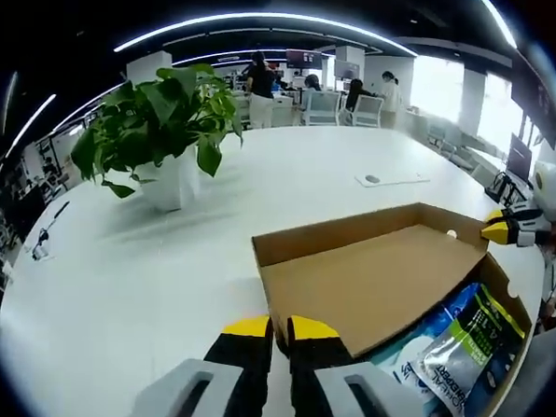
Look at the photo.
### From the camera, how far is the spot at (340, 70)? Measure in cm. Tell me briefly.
In camera coordinates, the spot at (340, 70) has a depth of 273.0 centimetres.

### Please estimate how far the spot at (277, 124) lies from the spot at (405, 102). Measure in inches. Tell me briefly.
The spot at (405, 102) lies at a distance from the spot at (277, 124) of about 145.8 inches.

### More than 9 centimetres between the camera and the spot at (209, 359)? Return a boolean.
false

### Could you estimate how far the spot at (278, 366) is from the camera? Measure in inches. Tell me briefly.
The spot at (278, 366) lies at roughly 6.2 inches from the camera.

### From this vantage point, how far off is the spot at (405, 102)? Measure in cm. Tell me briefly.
The spot at (405, 102) has a depth from the camera of 371.3 centimetres.

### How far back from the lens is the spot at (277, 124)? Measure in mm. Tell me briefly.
In camera coordinates, the spot at (277, 124) has a depth of 2735 millimetres.

